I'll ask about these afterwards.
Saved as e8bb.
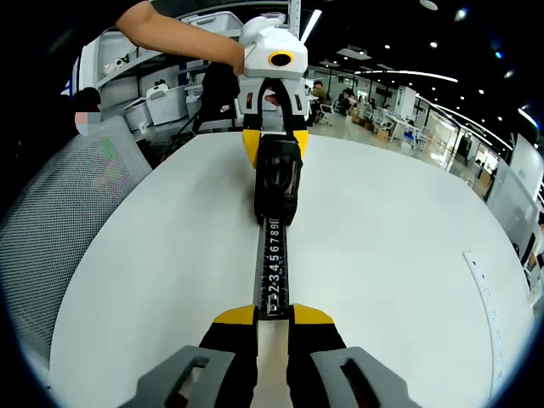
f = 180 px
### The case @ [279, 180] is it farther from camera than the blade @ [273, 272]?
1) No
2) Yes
2

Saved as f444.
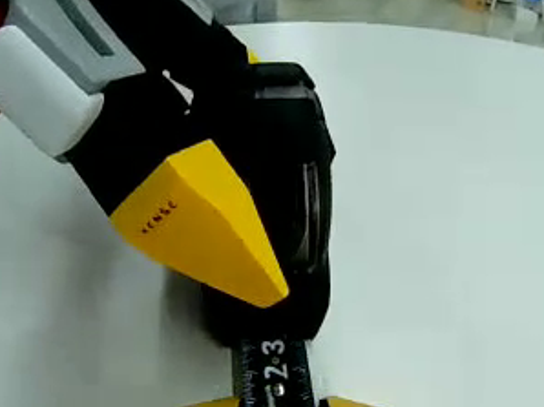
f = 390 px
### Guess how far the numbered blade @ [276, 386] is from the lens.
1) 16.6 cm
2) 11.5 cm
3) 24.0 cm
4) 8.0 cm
2

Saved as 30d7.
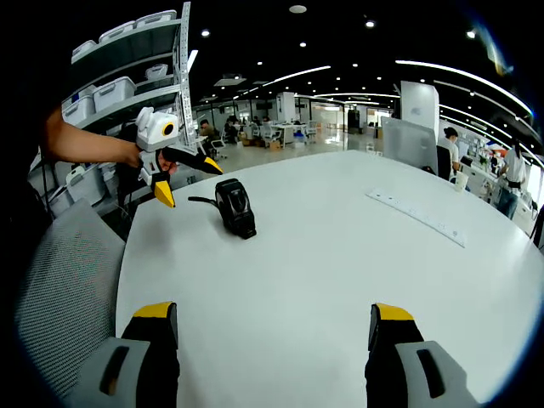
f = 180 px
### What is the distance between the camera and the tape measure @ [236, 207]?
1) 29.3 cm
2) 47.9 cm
1

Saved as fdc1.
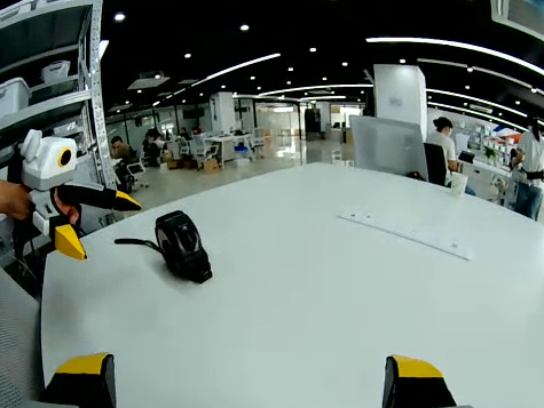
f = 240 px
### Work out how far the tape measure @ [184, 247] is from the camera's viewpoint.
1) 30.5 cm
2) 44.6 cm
1

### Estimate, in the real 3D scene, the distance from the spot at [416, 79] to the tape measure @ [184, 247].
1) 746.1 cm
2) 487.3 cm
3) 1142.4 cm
2

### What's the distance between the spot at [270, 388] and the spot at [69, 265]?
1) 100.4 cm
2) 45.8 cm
2

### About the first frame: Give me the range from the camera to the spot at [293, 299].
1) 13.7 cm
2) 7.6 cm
1

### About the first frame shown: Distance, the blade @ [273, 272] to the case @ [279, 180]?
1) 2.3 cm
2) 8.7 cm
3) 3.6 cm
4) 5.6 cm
2

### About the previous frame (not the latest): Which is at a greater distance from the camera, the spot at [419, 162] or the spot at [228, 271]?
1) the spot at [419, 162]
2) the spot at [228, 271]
1

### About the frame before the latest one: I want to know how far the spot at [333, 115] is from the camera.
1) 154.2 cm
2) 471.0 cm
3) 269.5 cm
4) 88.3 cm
2

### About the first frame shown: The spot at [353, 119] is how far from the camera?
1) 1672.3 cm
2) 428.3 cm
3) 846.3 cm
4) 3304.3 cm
2

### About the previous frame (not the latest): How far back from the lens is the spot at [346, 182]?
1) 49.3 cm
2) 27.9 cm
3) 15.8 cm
1

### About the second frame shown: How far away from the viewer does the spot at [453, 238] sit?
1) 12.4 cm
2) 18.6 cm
2

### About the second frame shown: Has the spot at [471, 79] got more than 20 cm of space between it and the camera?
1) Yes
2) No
1

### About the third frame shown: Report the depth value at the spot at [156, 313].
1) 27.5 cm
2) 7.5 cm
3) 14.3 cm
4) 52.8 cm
2

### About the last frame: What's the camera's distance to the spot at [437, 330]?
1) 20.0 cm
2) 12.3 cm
1

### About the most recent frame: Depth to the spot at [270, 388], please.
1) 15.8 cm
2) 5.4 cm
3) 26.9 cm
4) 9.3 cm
1

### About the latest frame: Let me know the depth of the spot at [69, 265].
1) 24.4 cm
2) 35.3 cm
2

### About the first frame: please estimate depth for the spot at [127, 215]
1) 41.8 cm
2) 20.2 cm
2

